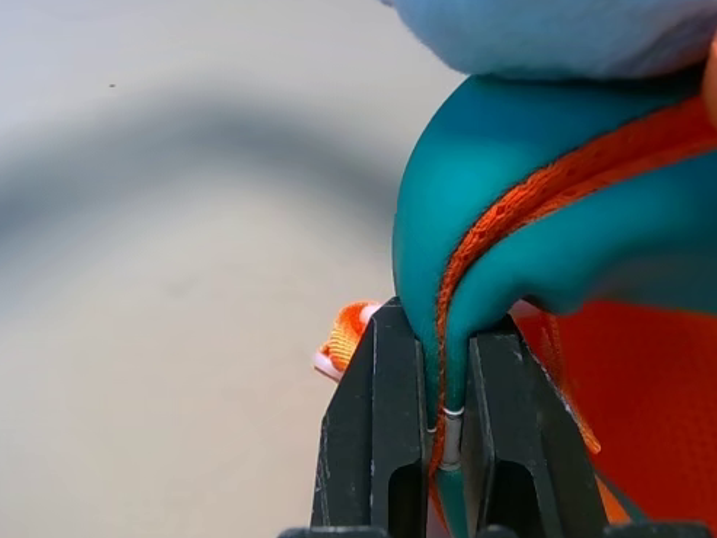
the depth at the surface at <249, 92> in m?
Roughly 0.514 metres.
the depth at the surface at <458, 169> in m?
Roughly 0.098 metres.
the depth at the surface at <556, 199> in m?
Roughly 0.094 metres.
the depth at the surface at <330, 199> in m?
Roughly 0.418 metres.
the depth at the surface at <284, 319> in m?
Roughly 0.329 metres.
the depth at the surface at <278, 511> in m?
Roughly 0.247 metres.
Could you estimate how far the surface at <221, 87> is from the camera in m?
Roughly 0.514 metres.
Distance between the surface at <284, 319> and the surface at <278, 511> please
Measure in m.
Roughly 0.112 metres.
